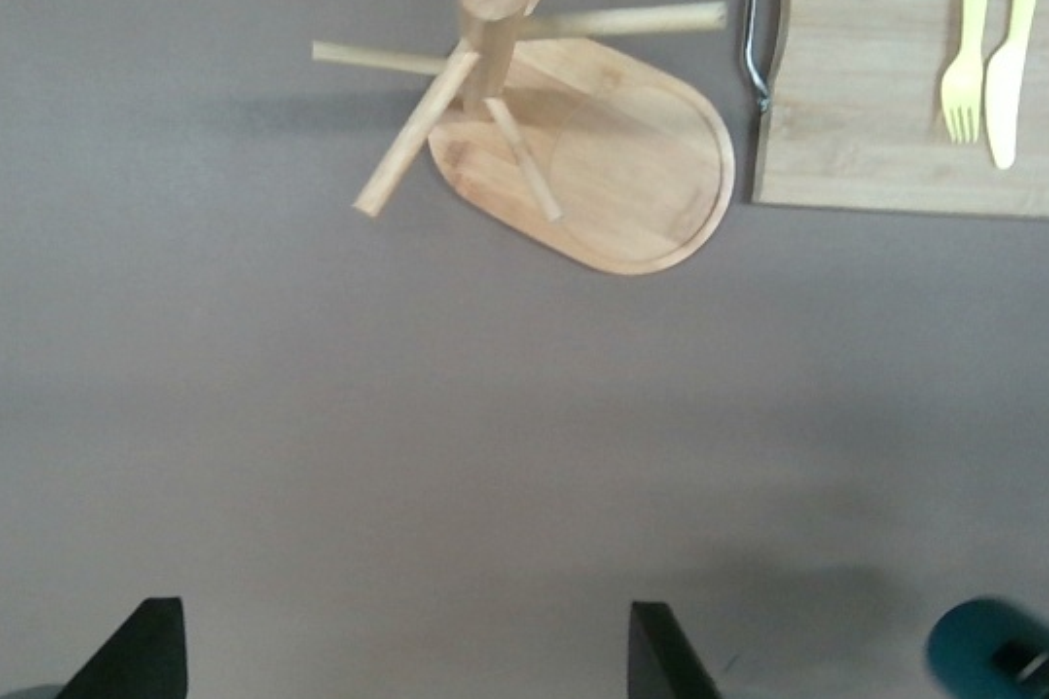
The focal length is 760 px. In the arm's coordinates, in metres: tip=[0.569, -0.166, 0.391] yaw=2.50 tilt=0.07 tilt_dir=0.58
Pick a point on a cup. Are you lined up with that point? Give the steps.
Cup: at (1003, 661)
Where the gripper would land: (453, 360)
Gap right in the picture ≈ 0.324 m
Gap up in the picture ≈ -0.162 m
Picture right, in the arm's axes = (cos(yaw), sin(yaw)) = (cos(2.50), sin(2.50)) = (-0.801, 0.598)
Picture up, in the arm's axes = (-sin(yaw), cos(yaw)) = (-0.598, -0.801)
Move = gap right × picture right + gap up × picture up = 0.324 × (-0.801, 0.598) + (-0.162) × (-0.598, -0.801) = (-0.163, 0.324) m
New position = tip + move = (0.569, -0.166) + (-0.163, 0.324) = (0.406, 0.158) m
Length of the move = √((-0.163)² + 0.324²) = 0.363 m
Lined up (within 0.02 m)? 0.363 ≥ 0.02, so no
